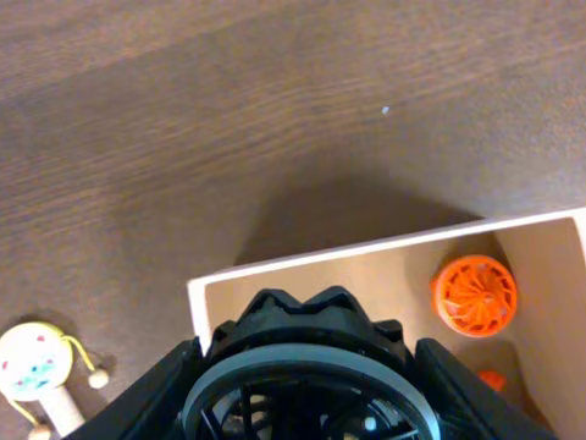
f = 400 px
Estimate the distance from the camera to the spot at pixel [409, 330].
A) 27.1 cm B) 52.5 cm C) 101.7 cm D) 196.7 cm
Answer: A)
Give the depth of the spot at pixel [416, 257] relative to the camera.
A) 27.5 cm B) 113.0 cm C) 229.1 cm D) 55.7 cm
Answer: A)
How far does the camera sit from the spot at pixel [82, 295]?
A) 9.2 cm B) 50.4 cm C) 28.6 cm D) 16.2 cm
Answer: C)
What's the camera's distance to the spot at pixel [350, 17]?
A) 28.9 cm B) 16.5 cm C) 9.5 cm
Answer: A)
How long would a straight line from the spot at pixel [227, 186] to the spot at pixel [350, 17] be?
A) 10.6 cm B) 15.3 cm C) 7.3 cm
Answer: B)
